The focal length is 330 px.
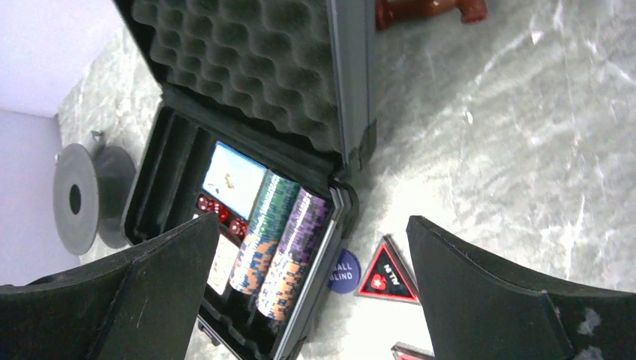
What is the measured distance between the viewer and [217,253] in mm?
399

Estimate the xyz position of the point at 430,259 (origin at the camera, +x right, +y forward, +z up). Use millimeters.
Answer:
(38, 115, -29)

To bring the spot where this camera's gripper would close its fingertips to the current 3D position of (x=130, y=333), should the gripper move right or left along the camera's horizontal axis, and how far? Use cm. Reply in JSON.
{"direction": "left", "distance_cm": 4.4}

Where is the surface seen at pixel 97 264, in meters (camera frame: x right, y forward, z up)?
(-0.062, 0.088, -0.023)

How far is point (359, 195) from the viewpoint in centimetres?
33.3

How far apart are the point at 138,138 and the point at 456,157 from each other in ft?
1.754

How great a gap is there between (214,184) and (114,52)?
0.425 metres

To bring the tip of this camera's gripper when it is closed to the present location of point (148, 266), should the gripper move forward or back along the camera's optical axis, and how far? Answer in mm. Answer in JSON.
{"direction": "back", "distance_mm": 58}

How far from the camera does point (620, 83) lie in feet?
0.725

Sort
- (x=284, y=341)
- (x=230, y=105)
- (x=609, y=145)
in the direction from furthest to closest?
(x=230, y=105)
(x=284, y=341)
(x=609, y=145)

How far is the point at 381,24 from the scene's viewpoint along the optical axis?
0.301m

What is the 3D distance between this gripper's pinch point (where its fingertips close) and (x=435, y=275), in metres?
0.060

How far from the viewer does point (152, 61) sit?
40.5cm

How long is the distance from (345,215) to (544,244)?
159 mm

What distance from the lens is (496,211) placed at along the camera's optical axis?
26.4cm

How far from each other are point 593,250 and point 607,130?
8.5 cm

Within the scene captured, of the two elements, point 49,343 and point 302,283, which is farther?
point 302,283

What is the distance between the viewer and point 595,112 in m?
0.228

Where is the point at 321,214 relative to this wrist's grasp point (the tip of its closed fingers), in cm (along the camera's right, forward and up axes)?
(0.3, 16.2, -1.6)

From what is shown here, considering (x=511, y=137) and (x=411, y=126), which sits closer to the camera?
(x=511, y=137)

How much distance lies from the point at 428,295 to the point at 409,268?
19.7 centimetres

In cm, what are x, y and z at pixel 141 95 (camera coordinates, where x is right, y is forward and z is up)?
(-32.1, 56.8, 14.6)

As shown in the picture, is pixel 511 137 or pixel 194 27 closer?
pixel 511 137

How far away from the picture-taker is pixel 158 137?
45.6 cm

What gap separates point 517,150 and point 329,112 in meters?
0.152

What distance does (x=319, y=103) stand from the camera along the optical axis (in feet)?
0.874

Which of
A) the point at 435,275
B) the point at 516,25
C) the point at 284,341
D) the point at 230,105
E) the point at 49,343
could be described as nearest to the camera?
the point at 49,343
